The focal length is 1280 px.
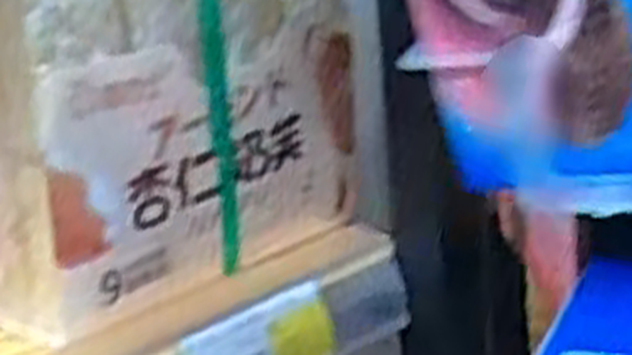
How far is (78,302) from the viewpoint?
513mm

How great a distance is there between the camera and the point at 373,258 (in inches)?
23.33

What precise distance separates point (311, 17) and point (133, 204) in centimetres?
12.7

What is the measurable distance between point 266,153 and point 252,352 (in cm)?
9.4

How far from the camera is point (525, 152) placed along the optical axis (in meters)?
0.329

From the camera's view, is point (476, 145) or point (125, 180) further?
point (125, 180)

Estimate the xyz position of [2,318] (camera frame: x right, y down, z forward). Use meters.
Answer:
(-0.130, 0.058, 0.533)

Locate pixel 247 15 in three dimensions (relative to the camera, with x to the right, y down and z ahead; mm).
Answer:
(-29, -70, 551)

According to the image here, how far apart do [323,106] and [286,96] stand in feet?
0.115

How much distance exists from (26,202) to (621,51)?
0.283 metres

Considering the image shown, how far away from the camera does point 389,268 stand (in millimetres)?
589

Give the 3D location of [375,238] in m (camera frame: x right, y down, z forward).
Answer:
(0.028, 0.028, 0.602)

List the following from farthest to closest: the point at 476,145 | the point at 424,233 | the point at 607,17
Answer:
the point at 424,233, the point at 476,145, the point at 607,17

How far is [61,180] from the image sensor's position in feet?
1.623

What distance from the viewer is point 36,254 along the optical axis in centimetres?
51.1

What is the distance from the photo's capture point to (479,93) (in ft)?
1.069

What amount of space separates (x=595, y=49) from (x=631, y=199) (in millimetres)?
39

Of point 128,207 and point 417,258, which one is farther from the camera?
point 417,258

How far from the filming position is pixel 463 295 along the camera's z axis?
23.03 inches

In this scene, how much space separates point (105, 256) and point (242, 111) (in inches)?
3.59

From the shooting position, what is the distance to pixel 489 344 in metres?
0.604

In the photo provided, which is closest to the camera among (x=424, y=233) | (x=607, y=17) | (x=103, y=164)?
(x=607, y=17)

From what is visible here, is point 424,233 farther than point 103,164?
Yes
